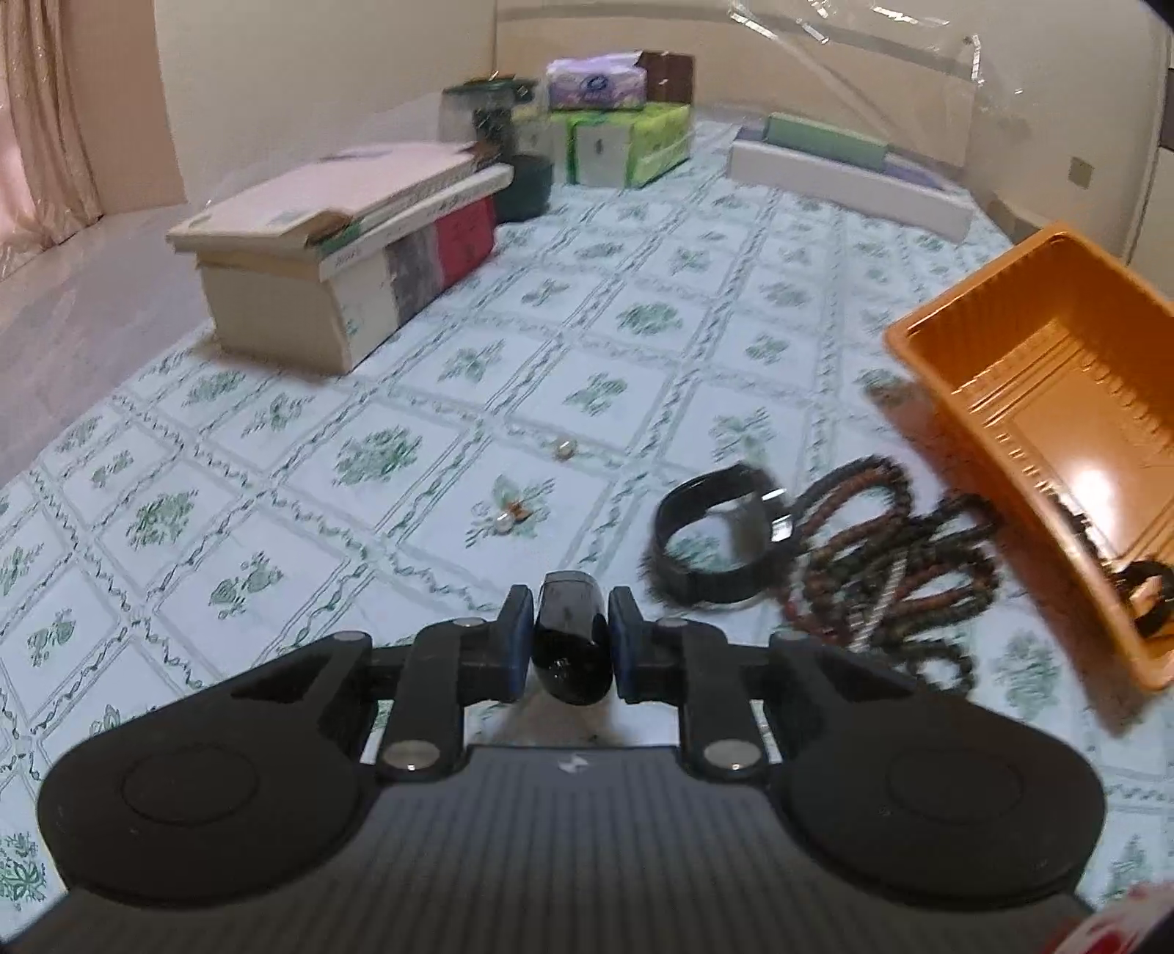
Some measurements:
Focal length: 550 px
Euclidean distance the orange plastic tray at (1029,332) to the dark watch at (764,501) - 29.9 centimetres
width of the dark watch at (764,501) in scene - 6.0 centimetres
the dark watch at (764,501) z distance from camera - 21.4 centimetres
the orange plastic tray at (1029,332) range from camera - 29.6 centimetres
